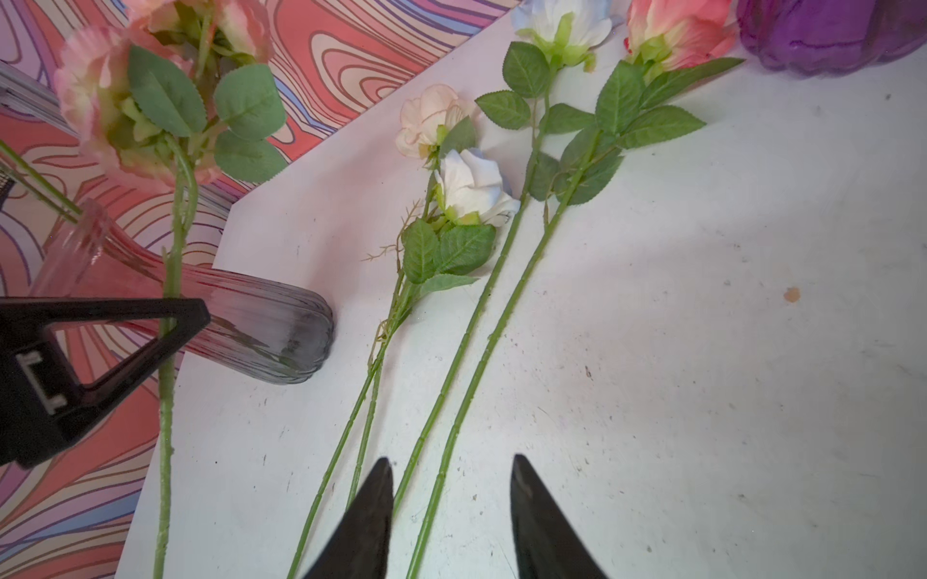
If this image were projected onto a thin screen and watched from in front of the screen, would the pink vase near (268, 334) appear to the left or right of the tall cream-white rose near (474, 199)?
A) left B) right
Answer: A)
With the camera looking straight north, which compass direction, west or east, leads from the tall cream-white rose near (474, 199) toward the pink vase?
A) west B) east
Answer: A)
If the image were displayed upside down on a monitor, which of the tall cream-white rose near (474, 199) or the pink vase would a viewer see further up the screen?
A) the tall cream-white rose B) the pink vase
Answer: B)
